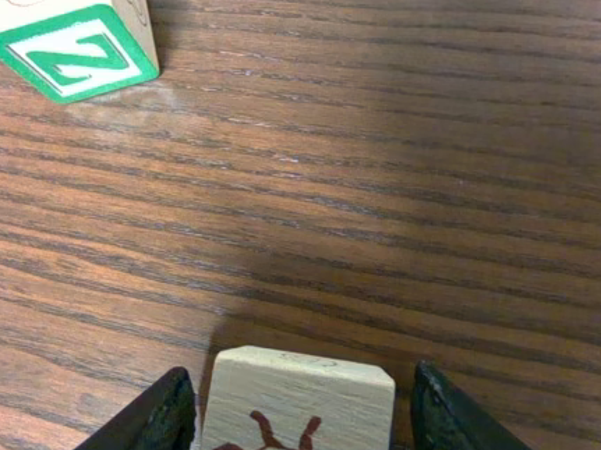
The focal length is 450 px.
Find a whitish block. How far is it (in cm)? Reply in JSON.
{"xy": [296, 431], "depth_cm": 7.2}
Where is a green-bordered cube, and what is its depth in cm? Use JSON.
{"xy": [70, 38], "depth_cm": 10.0}
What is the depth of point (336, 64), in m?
0.120
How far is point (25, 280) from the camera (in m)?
0.116
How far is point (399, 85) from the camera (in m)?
0.117
